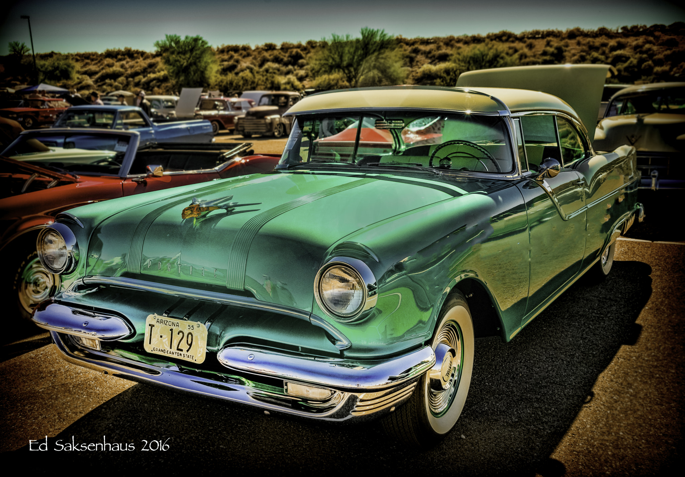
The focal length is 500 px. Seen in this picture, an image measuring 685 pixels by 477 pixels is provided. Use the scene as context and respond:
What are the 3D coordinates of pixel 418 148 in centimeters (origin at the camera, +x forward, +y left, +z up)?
(323, -49, 58)

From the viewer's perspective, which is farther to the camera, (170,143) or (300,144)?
(170,143)

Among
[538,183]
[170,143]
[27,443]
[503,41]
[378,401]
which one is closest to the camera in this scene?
[378,401]

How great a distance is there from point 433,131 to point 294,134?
3.57 ft

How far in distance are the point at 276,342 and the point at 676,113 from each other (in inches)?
349

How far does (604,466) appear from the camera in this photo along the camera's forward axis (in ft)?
7.19

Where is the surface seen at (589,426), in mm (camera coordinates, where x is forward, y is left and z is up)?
(2500, -1223, -931)

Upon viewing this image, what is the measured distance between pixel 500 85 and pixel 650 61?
116 feet

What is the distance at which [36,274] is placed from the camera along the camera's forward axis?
3.82m

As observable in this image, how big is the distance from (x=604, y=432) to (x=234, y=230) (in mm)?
2013

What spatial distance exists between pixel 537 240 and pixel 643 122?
21.5ft

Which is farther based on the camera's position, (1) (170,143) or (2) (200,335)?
(1) (170,143)

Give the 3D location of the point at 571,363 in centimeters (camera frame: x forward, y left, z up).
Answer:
(319, -144, -79)

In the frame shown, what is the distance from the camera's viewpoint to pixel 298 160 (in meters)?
3.69

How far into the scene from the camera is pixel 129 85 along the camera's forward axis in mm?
53375

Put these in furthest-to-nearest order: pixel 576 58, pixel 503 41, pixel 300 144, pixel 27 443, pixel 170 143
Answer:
pixel 503 41 > pixel 576 58 > pixel 170 143 > pixel 300 144 > pixel 27 443

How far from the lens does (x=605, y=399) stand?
275 centimetres

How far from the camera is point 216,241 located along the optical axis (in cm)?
222

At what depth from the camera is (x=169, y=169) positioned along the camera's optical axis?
609 cm

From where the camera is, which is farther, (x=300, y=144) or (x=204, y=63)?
(x=204, y=63)

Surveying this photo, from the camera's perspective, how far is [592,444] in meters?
2.35

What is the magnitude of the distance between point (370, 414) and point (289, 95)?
20.4m

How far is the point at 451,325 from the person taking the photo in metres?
2.34
